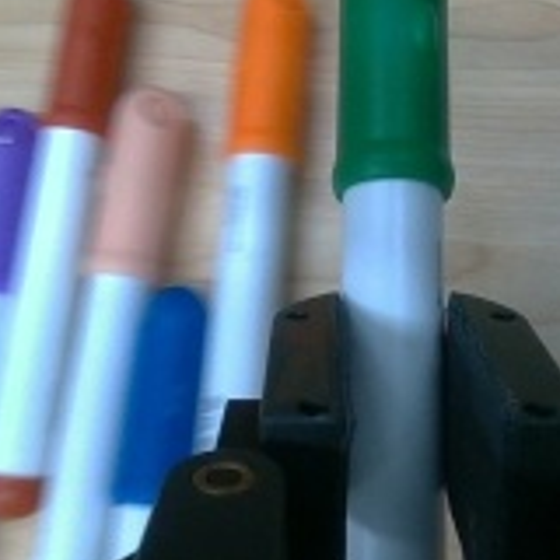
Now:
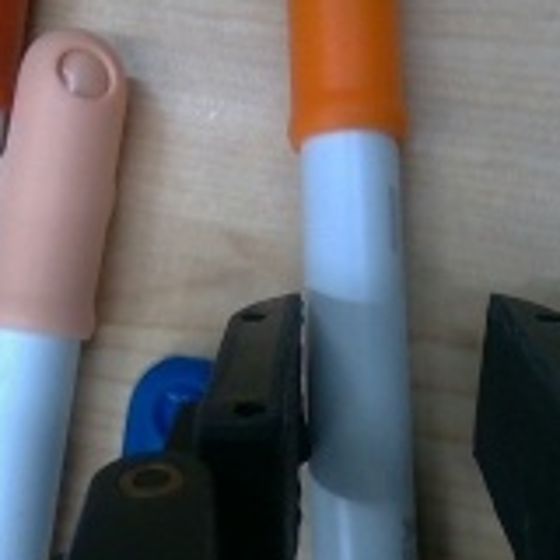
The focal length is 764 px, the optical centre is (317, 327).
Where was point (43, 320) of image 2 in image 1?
[128, 269]
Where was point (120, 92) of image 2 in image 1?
[181, 126]
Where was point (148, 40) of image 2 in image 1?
[200, 95]
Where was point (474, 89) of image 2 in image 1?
hidden
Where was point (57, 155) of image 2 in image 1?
[139, 164]
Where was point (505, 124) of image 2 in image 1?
hidden
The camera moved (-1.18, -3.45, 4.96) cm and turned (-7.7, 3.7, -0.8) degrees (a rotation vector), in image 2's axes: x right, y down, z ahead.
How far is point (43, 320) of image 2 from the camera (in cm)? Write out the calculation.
Same point in image 1: (128, 269)
Lens distortion: small
Corrected for the turn = (128, 269) rotated by (7.7, -3.7, 0.8) degrees = (72, 159)
Disparity in y = 159 - 320 = -161 px
Pixels from centre = 159 - 327 = -168 px
Depth = (focal length · move down - pixels from centre · move ahead) / disparity = (764 · (-3.45) - (-168) · 4.96) / (-161) = (-2635.8 - (-833.28)) / (-161) = -1802.52 / (-161) = 11.2 cm
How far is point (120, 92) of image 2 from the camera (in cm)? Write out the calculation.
Same point in image 1: (181, 126)
Lens distortion: small
Corrected for the turn = (181, 126) rotated by (7.7, -3.7, 0.8) degrees = (125, 5)
Disparity in y = 5 - 92 = -87 px
Pixels from centre = 5 - 327 = -322 px
Depth = (focal length · move down - pixels from centre · move ahead) / disparity = (764 · (-3.45) - (-322) · 4.96) / (-87) = (-2635.8 - (-1597.12)) / (-87) = -1038.68 / (-87) = 11.9 cm
